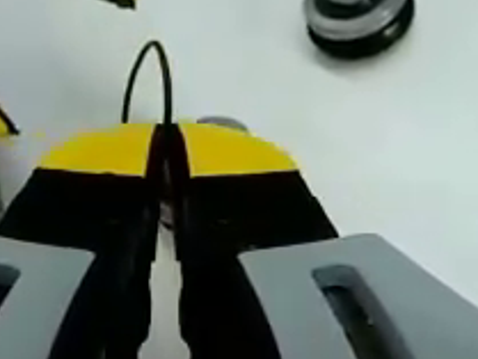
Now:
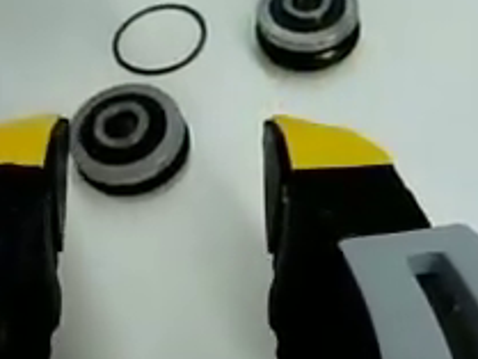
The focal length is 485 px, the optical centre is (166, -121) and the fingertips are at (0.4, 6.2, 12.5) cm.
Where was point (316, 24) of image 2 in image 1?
[366, 5]
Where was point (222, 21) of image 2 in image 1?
[270, 30]
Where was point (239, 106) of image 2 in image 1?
[301, 109]
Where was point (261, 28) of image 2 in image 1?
[312, 26]
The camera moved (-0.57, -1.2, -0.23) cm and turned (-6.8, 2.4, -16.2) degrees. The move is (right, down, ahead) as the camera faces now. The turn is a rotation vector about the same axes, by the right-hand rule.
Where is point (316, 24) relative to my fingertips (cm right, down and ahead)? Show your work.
Match in image 1: (366, 5)
Lens distortion: too large to triangulate
Estimated depth ≈ 17.4 cm
Right of the camera ≈ 5.8 cm
Down from the camera ≈ 5.5 cm
Offset = (right, down, depth) - fingertips = (5.8, 5.5, 17.4) - (0.4, 6.2, 12.5) = (5.4, -0.7, 4.9) cm
Would closing now pinch that exact spot? no
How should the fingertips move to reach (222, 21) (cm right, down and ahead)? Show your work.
Match in image 1: (270, 30)
Lens distortion: too large to triangulate
Estimated depth ≈ 21.2 cm
Right of the camera ≈ 2.6 cm
Down from the camera ≈ 6.4 cm
Offset = (right, down, depth) - fingertips = (2.6, 6.4, 21.2) - (0.4, 6.2, 12.5) = (2.2, 0.2, 8.7) cm
Would closing now pinch that exact spot? no
